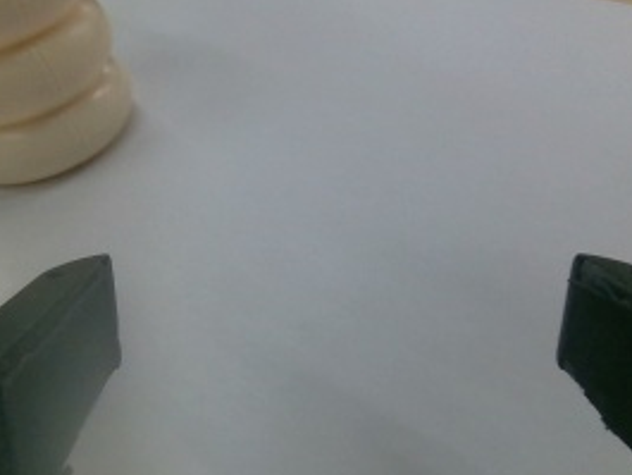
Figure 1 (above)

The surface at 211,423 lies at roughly 6.2 inches from the camera.
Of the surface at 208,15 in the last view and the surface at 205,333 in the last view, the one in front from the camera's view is the surface at 205,333 in the last view.
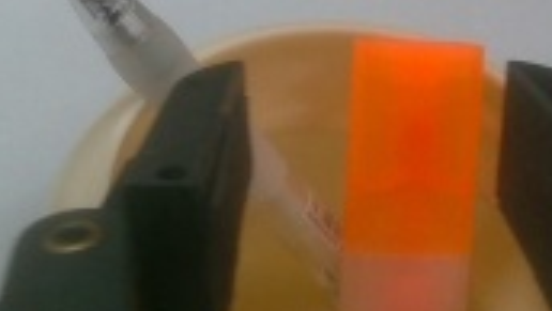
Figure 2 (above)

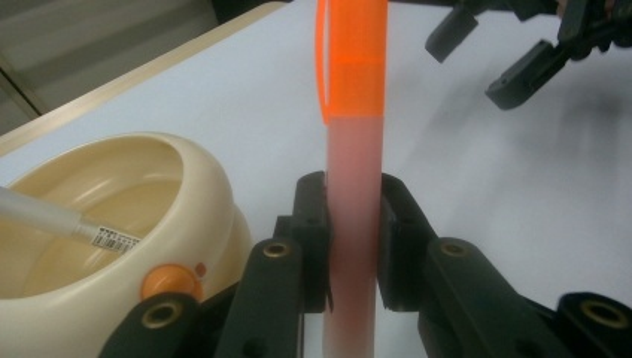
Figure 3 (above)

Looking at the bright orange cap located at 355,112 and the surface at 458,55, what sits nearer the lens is the bright orange cap located at 355,112.
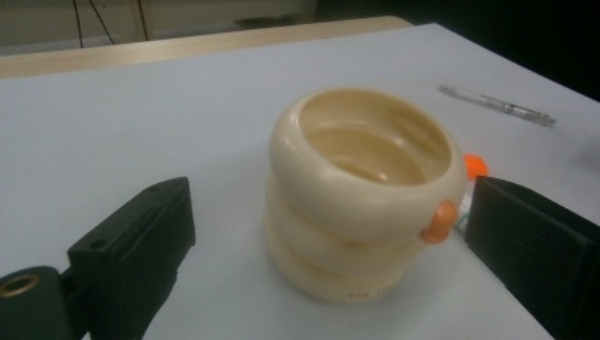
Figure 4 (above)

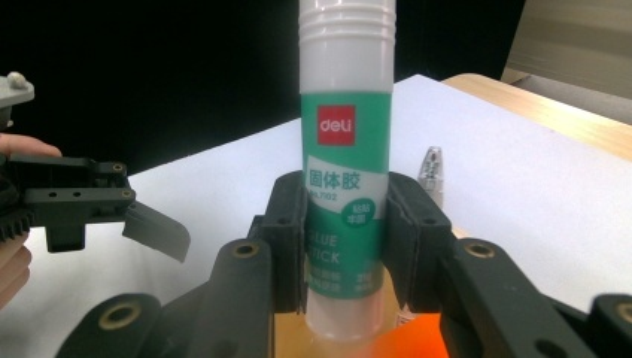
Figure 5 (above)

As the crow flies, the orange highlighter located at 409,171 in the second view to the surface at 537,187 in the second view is 1.3 inches.
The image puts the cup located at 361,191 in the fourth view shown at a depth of 5.0 inches.
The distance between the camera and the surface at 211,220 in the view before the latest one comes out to 8.6 inches.
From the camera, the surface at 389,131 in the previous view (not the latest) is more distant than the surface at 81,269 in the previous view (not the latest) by 5.4 inches.
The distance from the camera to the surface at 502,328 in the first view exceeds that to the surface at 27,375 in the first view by 4.4 inches.
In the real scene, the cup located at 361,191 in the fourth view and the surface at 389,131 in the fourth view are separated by 3.2 inches, point to point.
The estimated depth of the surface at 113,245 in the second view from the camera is 2.7 inches.
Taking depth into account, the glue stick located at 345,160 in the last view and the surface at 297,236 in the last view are 1.0 inches apart.
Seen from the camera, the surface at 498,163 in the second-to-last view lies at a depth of 12.4 inches.
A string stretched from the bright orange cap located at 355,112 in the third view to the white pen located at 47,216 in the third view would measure 5.2 inches.
